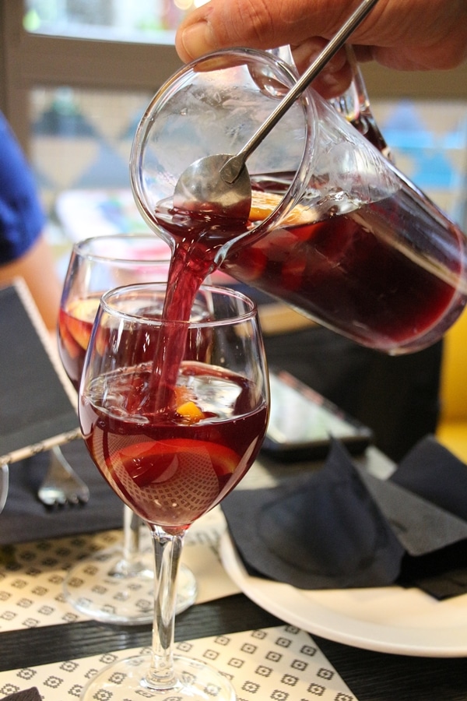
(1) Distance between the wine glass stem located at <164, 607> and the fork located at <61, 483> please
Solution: I get 18.4 cm.
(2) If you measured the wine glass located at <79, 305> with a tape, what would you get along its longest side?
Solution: Best guess, 20.5 cm.
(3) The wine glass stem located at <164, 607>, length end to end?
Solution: About 6.9 cm.
